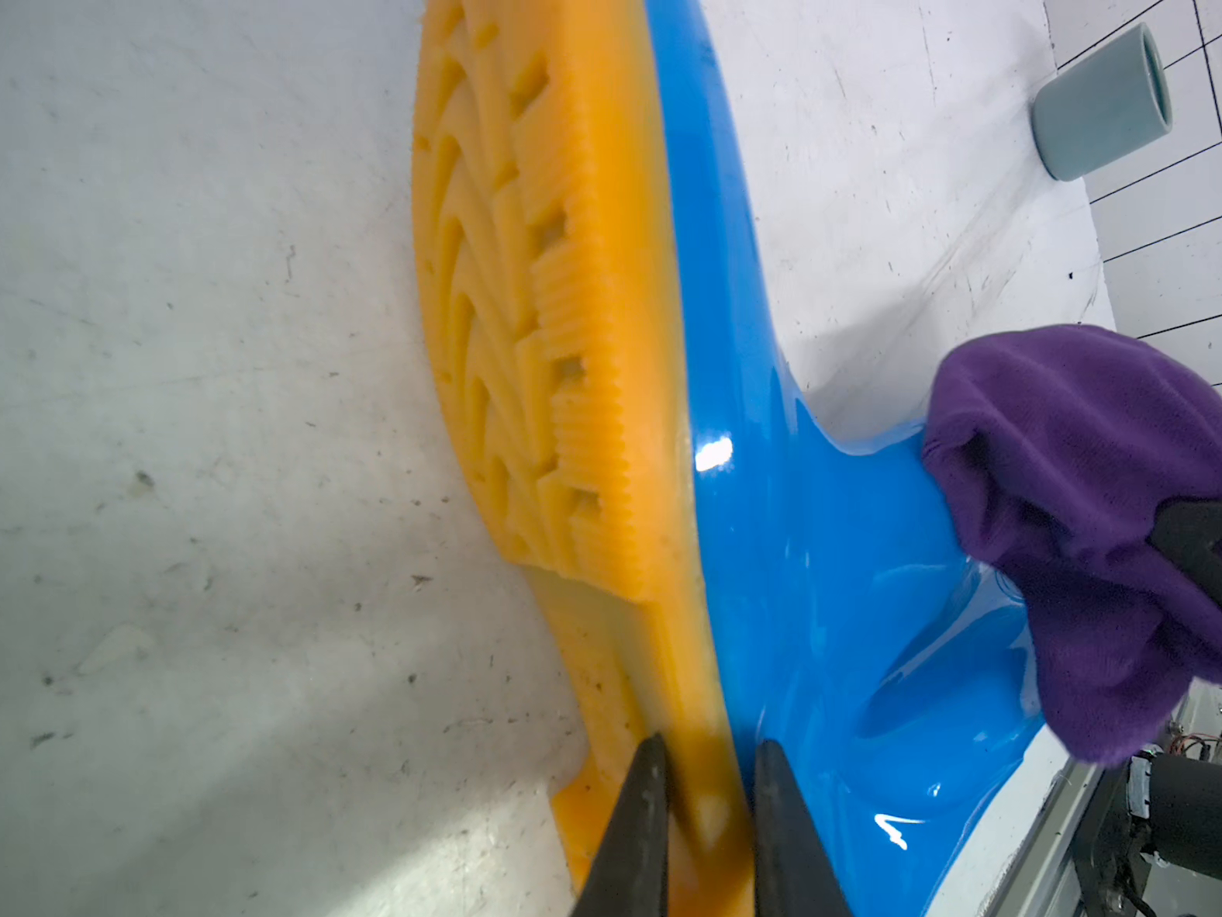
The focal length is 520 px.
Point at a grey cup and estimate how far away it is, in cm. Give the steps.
Location: (1102, 101)
Endpoints: (1078, 61), (1125, 155)
Apparent span = sqrt((1125 - 1078)^2 + (155 - 61)^2) = 105 px
Actual span ≈ 7.6 cm
Depth = focal length * actual span / apparent span = 520 * 7.6 / 105 = 37.6 cm
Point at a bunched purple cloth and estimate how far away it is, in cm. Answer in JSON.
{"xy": [1090, 500], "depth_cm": 16.7}
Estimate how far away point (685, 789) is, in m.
0.084
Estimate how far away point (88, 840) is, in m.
0.085
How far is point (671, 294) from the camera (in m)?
0.069
